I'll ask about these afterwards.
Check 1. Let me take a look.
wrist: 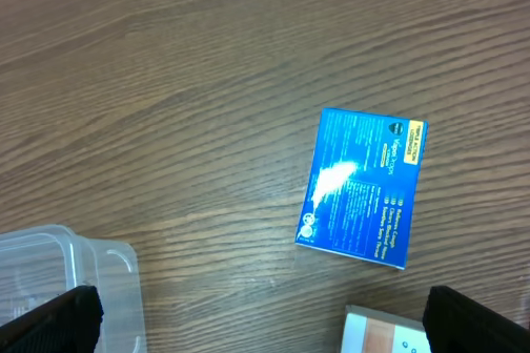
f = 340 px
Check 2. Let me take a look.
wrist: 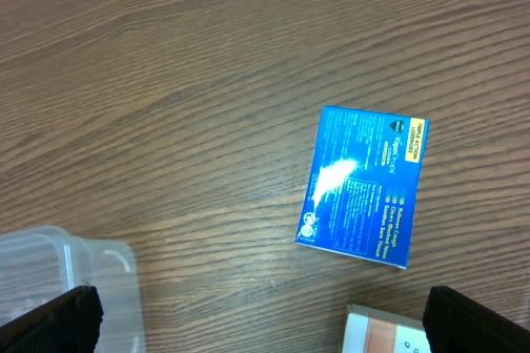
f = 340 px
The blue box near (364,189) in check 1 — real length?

approximately 11.2 centimetres

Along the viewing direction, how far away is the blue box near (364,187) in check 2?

approximately 25.9 centimetres

